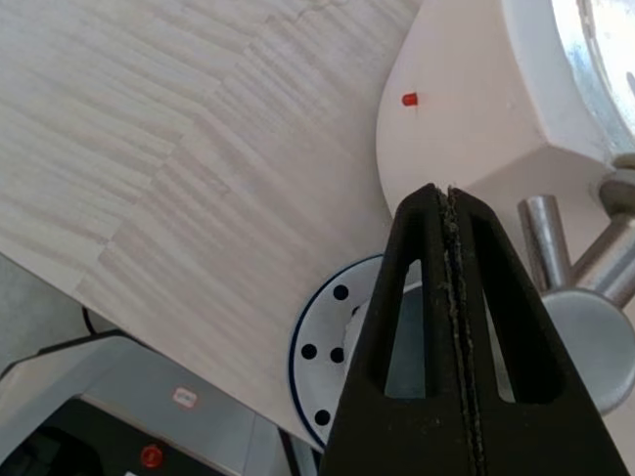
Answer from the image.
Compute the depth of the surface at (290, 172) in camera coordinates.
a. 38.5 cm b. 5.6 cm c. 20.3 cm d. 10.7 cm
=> a
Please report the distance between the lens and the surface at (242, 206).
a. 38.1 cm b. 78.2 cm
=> a
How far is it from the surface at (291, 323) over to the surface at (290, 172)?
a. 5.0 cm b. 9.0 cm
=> b
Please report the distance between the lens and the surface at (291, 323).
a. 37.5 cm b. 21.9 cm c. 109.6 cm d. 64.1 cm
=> a
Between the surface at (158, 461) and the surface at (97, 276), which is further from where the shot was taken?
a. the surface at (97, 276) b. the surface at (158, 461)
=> b
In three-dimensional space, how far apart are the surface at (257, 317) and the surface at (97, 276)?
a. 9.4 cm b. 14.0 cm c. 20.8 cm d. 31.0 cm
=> a
